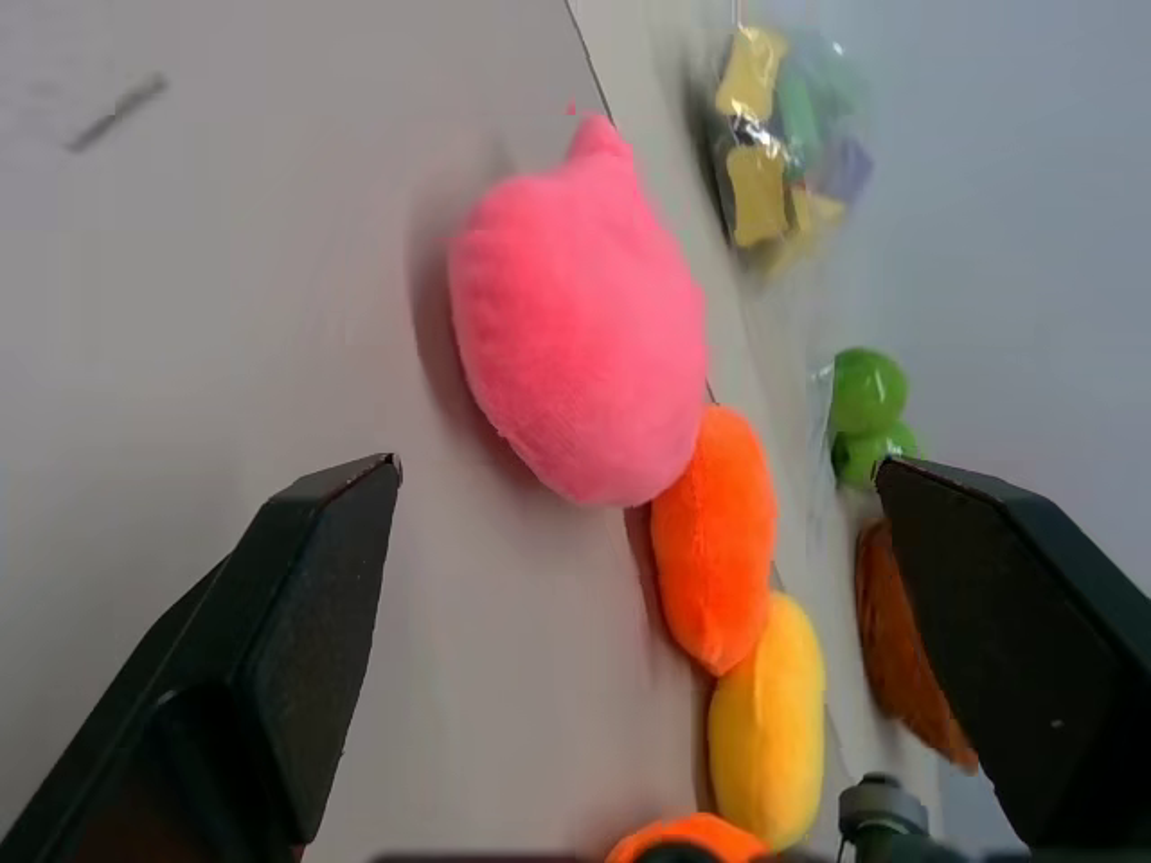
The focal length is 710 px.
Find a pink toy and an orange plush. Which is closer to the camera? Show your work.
Pink toy: at (578, 301), depth ~ 16.9 cm
Orange plush: at (713, 522), depth ~ 24.8 cm
Compare the depths: 16.9 < 24.8
Answer: pink toy
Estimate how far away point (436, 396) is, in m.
0.177
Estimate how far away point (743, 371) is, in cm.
42.0
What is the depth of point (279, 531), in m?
0.072
